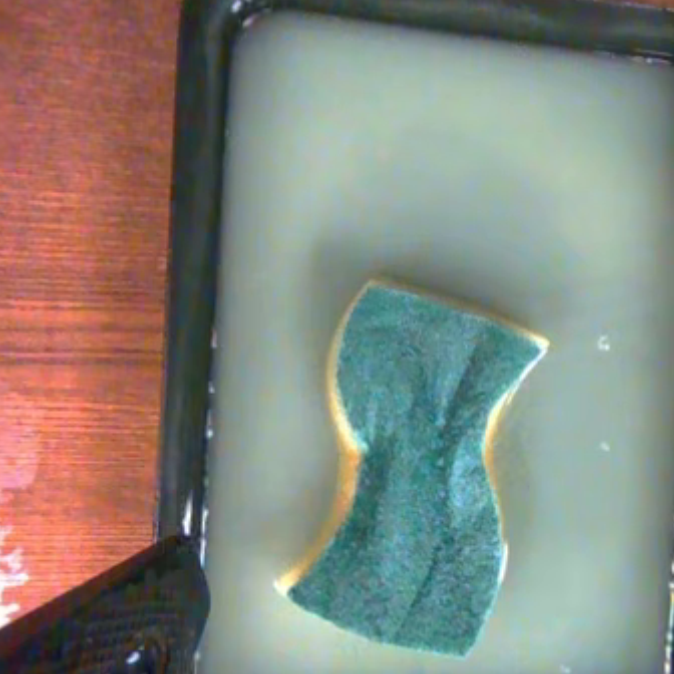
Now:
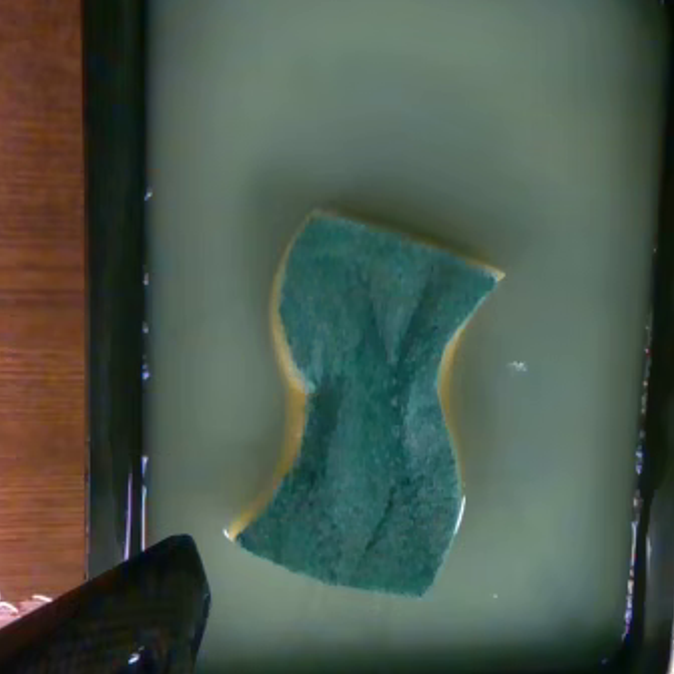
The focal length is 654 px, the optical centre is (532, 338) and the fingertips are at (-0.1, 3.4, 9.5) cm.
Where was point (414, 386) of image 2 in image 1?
[460, 448]
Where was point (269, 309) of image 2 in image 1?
[327, 374]
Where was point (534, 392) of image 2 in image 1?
[576, 455]
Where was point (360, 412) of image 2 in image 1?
[409, 472]
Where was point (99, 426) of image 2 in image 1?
[167, 476]
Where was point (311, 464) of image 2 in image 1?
[362, 522]
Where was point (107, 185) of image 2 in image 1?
[187, 252]
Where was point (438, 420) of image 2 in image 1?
[482, 481]
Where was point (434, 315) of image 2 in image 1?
[481, 381]
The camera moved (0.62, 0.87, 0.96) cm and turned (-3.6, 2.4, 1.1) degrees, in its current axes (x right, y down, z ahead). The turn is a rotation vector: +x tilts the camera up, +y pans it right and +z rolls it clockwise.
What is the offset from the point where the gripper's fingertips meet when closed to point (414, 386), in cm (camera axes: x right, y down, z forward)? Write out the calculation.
In image 1: (460, 448)
Lens distortion: small
Without the rotation = (460, 448) rotated by (3.6, -2.4, -1.1) degrees = (435, 408)
Shift in y = 408 - 386 = 22 px
Pixels from centre = 408 - 338 = 70 px
Depth = (focal length * move down - pixels from centre * move ahead) / shift = (654 * 0.87 - 70 * 0.96) / 22 = (568.98 - 67.2) / 22 = 501.78 / 22 = 22.8 cm
Right of the camera = (x - centre x) * depth / focal length = (414 - 532) * 22.8 / 654 = -4.1 cm
Down from the camera = (y - centre y) * depth / focal length = (386 - 338) * 22.8 / 654 = 1.7 cm
From the fingertips = (right, down, depth) - fingertips = (-4.1, 1.7, 22.8) - (-0.1, 3.4, 9.5) = (-4.0, -1.7, 13.3) cm
Between the fingers? no
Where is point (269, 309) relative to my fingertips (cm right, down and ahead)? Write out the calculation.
In image 1: (327, 374)
Lens distortion: small
Without the rotation = (327, 374) rotated by (3.6, -2.4, -1.1) degrees = (297, 337)
Shift in x = 297 - 269 = 28 px
Pixels from centre = 297 - 532 = -235 px
Depth = (focal length * move right - pixels from centre * move ahead) / shift = (654 * 0.62 - (-235) * 0.96) / 28 = (405.48 - (-225.6)) / 28 = 631.08 / 28 = 22.5 cm
Right of the camera = (x - centre x) * depth / focal length = (269 - 532) * 22.5 / 654 = -9.0 cm
Down from the camera = (y - centre y) * depth / focal length = (309 - 338) * 22.5 / 654 = -1.0 cm
From the fingertips = (right, down, depth) - fingertips = (-9.0, -1.0, 22.5) - (-0.1, 3.4, 9.5) = (-8.9, -4.4, 13.0) cm
Between the fingers? no
